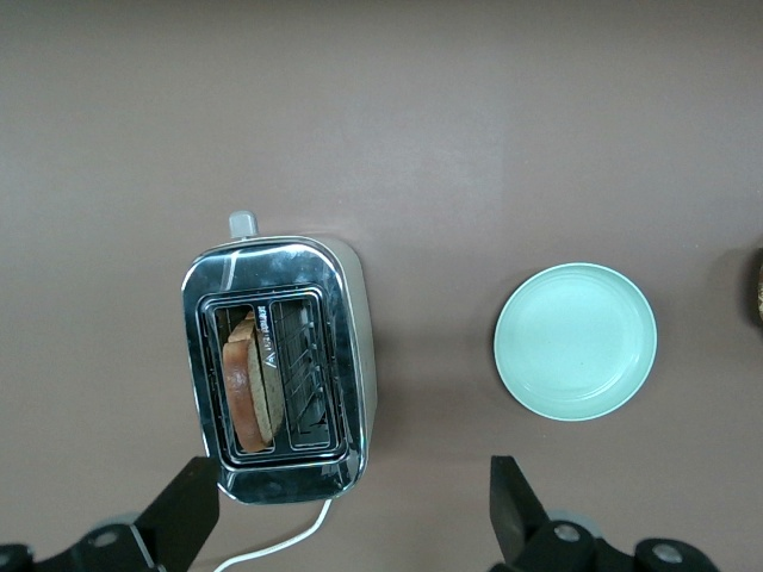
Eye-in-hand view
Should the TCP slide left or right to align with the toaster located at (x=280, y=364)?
For the toaster located at (x=280, y=364), it's left.
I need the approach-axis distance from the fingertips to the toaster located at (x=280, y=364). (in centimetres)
Around 26.1 centimetres to go.
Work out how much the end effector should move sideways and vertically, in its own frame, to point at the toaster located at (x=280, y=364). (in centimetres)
Move the gripper 8.7 centimetres left and 2.8 centimetres down.
